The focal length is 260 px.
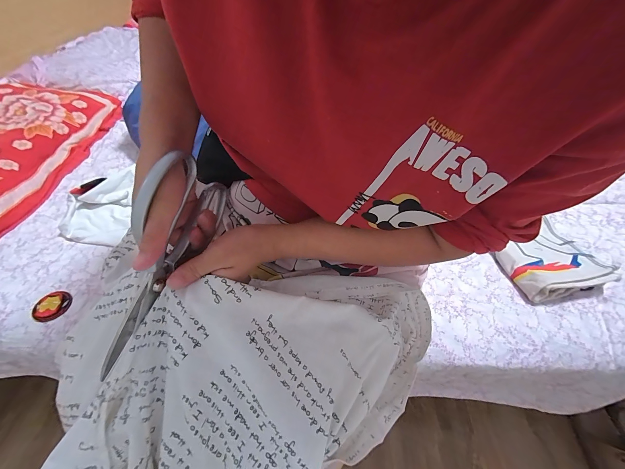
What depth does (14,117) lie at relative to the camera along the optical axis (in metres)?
0.67

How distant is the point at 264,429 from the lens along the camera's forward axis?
0.790 ft

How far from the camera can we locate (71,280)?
43.1cm

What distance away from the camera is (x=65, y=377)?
0.938 ft

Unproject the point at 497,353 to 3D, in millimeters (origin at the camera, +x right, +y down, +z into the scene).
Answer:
(272, 175, 388)

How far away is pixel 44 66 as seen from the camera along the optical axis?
842mm

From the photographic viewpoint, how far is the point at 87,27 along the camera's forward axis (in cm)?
123.6

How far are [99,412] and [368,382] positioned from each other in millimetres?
255

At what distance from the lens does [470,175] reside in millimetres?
177

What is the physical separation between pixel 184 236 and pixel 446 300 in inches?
15.69

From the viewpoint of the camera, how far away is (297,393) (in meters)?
0.25

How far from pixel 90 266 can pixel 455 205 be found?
0.55 metres

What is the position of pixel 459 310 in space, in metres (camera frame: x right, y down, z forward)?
(0.234, 0.121, 0.421)

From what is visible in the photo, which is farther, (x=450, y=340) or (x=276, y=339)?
(x=450, y=340)

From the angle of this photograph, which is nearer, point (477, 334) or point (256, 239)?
point (256, 239)

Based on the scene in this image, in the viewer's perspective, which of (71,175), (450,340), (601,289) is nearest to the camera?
(450,340)

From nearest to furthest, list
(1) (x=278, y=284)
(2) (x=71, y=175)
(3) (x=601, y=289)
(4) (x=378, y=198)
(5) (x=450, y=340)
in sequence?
1. (4) (x=378, y=198)
2. (1) (x=278, y=284)
3. (5) (x=450, y=340)
4. (3) (x=601, y=289)
5. (2) (x=71, y=175)

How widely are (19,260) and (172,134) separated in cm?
45.7

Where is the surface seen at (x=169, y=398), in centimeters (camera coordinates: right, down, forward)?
(-13.2, 15.1, 24.4)

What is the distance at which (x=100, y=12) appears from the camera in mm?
1299

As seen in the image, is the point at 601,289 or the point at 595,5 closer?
the point at 595,5

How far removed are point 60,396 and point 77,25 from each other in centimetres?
164.7

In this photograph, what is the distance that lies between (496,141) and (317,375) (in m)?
0.25
